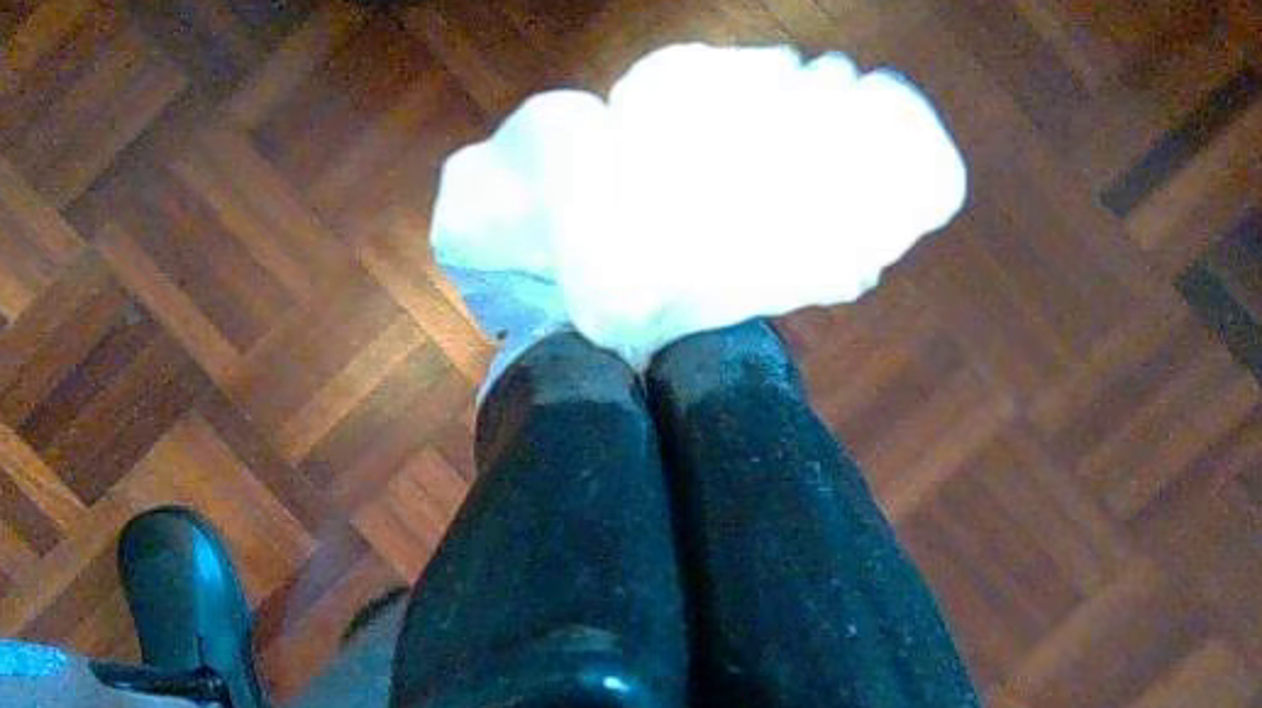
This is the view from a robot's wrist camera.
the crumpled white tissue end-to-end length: 1.9 inches
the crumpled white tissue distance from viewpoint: 3.2 inches
